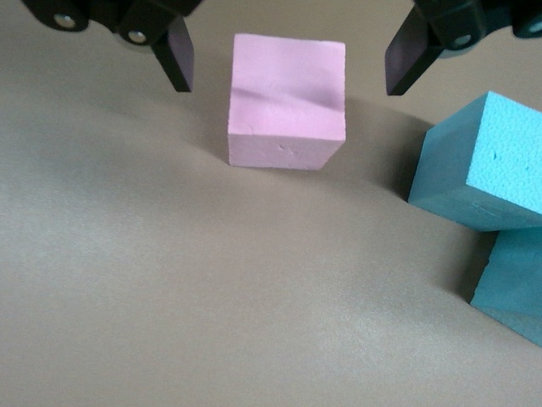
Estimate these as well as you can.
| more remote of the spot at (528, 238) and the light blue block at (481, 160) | The spot at (528, 238). |
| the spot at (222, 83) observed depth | 23.8 cm. |
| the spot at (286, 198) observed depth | 22.6 cm. |
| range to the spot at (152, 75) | 23.6 cm. |
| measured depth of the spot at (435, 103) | 24.9 cm. |
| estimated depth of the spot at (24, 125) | 22.2 cm. |
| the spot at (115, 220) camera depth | 21.5 cm. |
